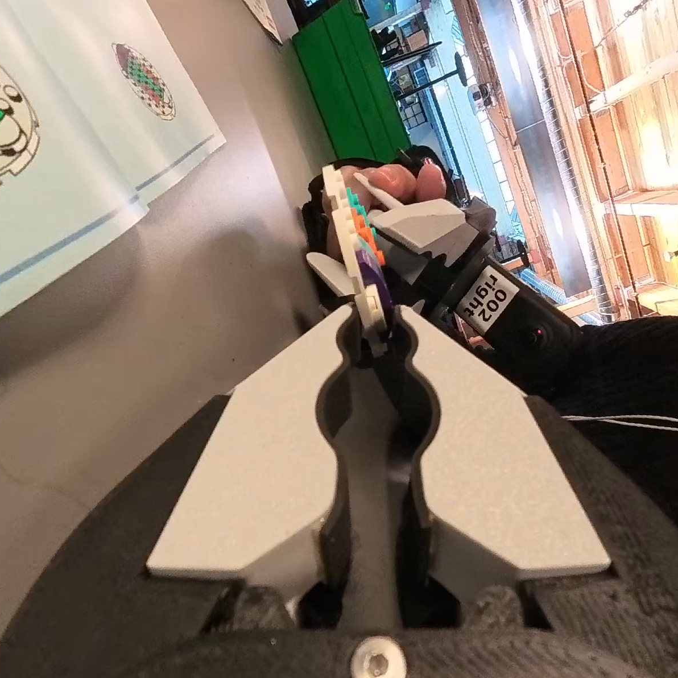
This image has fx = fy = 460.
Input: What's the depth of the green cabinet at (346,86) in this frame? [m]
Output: 0.64
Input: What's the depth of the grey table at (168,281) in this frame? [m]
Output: 0.16
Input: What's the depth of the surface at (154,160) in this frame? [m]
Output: 0.18
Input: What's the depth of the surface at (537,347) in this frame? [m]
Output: 0.28
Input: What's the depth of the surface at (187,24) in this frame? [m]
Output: 0.28
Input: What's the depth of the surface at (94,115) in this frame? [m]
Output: 0.15
